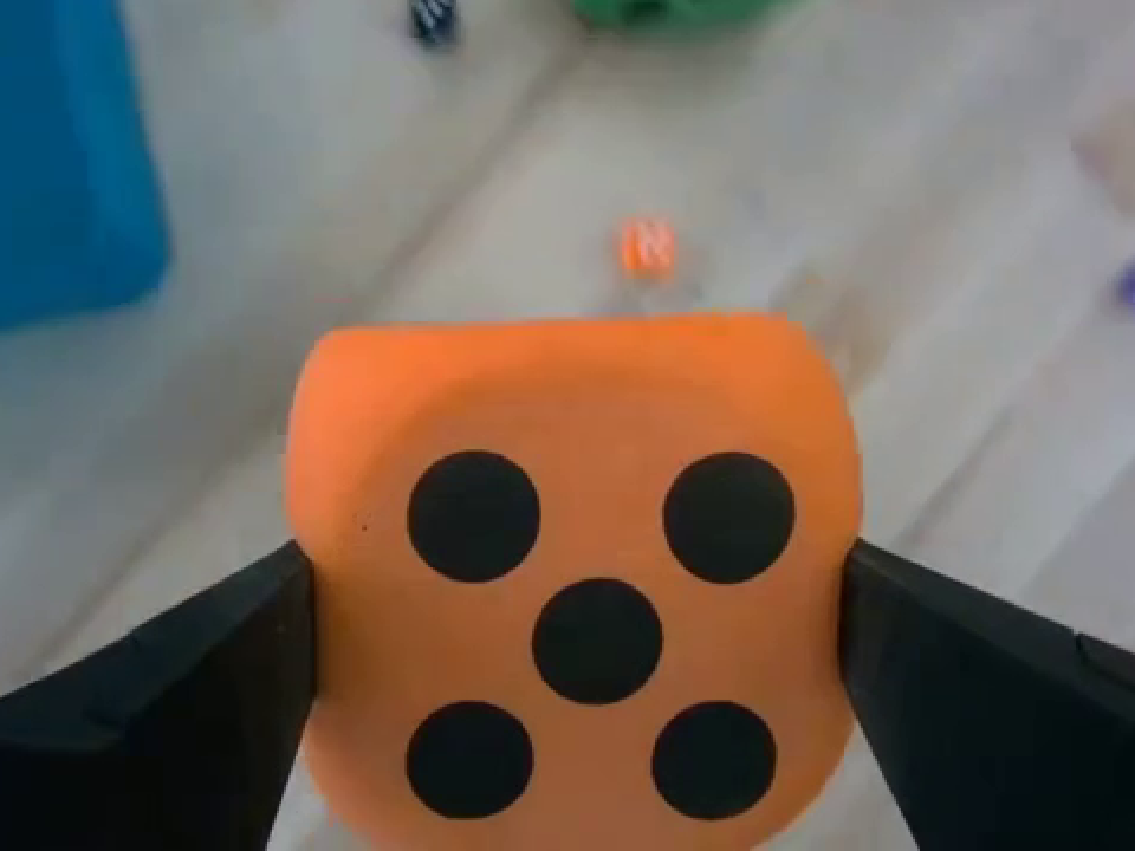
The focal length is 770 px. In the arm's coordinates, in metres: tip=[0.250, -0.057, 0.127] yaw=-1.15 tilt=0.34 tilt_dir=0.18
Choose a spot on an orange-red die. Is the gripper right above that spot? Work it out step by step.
Orange-red die: pixel (575, 483)
Where the gripper would land: (581, 565)
Offset right in the image: about -0.003 m
Offset up in the image: about 0.013 m
Image right, in the arm's axes = (cos(yaw), sin(yaw)) = (cos(-1.15), sin(-1.15)) = (0.408, -0.913)
Image up, in the arm's axes = (-sin(yaw), cos(yaw)) = (0.913, 0.408)
Move = offset right * image right + offset up * image up = -0.003 * (0.408, -0.913) + 0.013 * (0.913, 0.408) = (0.011, 0.008) m
New position = tip + move = (0.250, -0.057) + (0.011, 0.008) = (0.261, -0.049) m
Length of the move = sqrt(0.011^2 + 0.008^2) = 0.014 m
Lined up (within 0.02 m)? 0.014 < 0.02, so yes
